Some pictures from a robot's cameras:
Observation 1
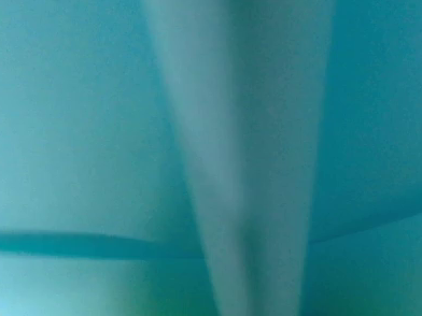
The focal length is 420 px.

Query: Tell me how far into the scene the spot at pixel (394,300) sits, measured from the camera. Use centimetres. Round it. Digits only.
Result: 8
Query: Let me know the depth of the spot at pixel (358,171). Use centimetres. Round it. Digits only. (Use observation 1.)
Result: 8
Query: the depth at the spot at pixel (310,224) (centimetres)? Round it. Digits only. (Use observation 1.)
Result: 8
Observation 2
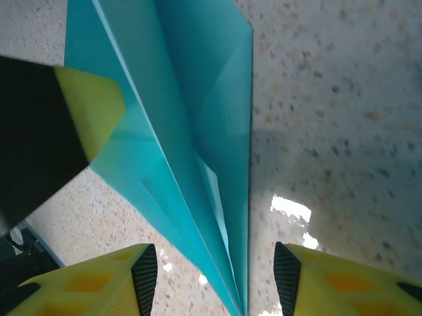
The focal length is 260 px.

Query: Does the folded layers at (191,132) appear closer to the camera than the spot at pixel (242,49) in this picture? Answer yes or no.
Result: no
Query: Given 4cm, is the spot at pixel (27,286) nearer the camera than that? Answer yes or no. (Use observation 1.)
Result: no
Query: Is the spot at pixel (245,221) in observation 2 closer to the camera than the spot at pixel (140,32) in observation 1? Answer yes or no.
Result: no
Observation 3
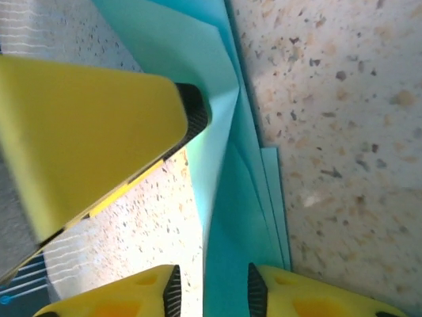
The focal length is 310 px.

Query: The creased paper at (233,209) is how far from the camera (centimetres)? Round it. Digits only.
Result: 10
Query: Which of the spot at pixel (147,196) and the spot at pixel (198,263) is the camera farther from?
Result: spot at pixel (147,196)
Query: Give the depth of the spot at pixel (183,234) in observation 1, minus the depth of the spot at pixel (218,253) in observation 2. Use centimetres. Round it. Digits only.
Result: -3
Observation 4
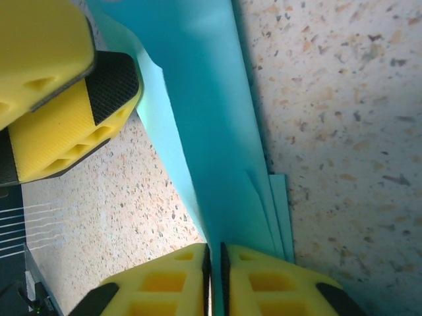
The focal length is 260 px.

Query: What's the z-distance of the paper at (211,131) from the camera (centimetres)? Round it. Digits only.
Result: 9
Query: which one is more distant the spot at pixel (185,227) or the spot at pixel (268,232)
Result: spot at pixel (185,227)
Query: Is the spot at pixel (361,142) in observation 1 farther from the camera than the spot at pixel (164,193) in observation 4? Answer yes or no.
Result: no
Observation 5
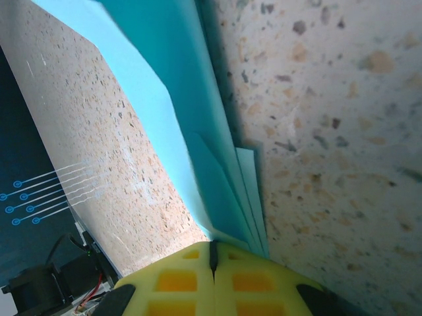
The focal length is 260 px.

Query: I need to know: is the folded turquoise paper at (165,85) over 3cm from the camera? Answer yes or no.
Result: yes
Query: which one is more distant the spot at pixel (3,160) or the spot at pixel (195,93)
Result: spot at pixel (3,160)
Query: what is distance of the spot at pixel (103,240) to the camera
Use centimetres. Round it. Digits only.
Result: 38
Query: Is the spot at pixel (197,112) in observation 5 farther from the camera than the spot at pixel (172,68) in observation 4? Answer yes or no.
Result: no
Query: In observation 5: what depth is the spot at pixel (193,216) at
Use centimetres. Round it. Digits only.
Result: 9
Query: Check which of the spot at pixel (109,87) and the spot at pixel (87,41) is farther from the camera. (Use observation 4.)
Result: spot at pixel (109,87)
